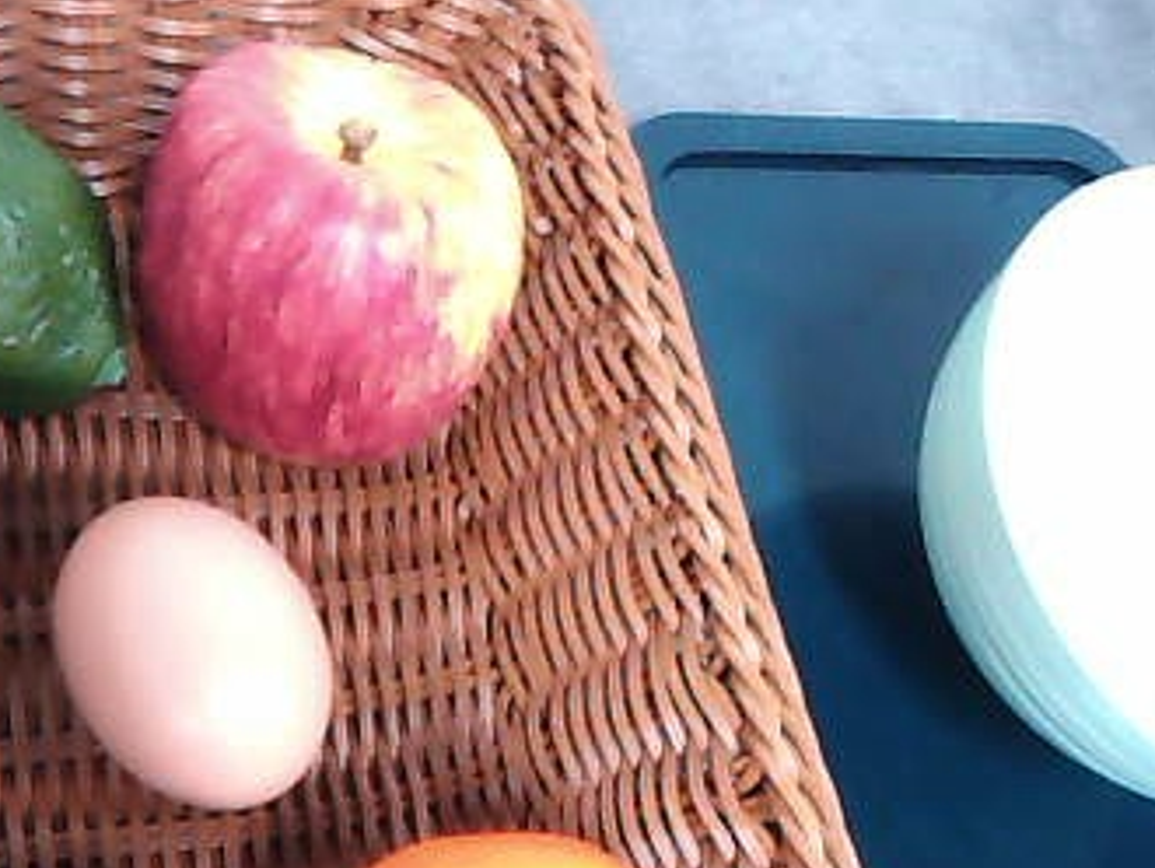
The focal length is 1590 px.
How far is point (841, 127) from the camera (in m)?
0.426
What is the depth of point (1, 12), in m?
0.309
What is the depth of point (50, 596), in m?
0.302
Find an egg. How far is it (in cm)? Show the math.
Location: (194, 649)
Edge pixels: (93, 525), (296, 780)
Size in the image = √((296 − 93)² + (780 − 525)²) = 326 px
Real size ≈ 5.6 cm
Distance from the camera = focal length × real size ÷ size in the image = 1590 × 5.6 ÷ 326 = 27.3 cm
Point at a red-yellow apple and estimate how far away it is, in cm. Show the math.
Location: (334, 201)
Edge pixels: (307, 460), (352, 53)
Size in the image = √((352 − 307)² + (460 − 53)²) = 409 px
Real size ≈ 7.5 cm
Distance from the camera = focal length × real size ÷ size in the image = 1590 × 7.5 ÷ 409 = 29.2 cm
